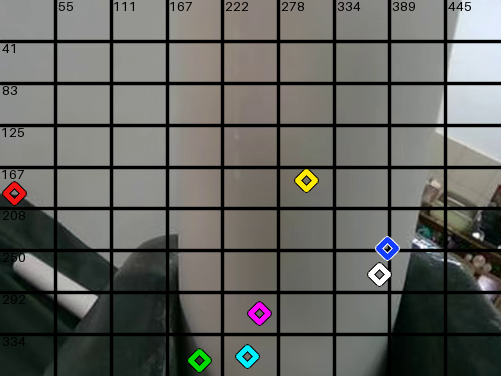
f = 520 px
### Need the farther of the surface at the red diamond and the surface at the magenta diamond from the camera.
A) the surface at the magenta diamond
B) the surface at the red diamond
B)

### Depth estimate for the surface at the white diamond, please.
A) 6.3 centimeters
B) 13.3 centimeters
A)

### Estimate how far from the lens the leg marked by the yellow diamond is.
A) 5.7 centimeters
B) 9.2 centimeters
A)

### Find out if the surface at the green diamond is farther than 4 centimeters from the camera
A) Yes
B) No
A)

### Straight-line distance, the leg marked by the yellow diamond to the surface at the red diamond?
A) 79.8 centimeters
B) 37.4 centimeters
A)

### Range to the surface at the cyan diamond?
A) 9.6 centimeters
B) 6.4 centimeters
B)

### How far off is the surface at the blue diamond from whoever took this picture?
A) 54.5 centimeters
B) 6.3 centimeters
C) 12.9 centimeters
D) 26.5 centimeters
B)

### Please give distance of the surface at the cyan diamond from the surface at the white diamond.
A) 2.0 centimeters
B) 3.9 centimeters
A)

